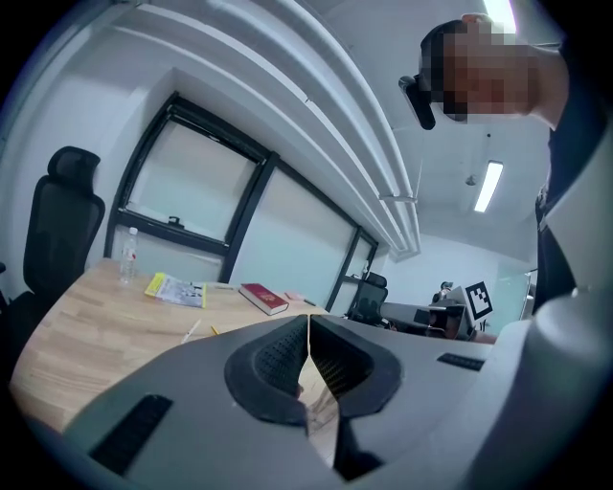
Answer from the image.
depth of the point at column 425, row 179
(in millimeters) 2180 mm.
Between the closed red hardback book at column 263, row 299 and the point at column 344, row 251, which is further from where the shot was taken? The point at column 344, row 251.
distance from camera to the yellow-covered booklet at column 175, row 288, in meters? 0.515 m.
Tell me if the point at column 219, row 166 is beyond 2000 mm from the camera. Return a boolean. False
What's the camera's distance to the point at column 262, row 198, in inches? 48.6 in.
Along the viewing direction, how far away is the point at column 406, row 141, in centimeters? 163.3 cm.
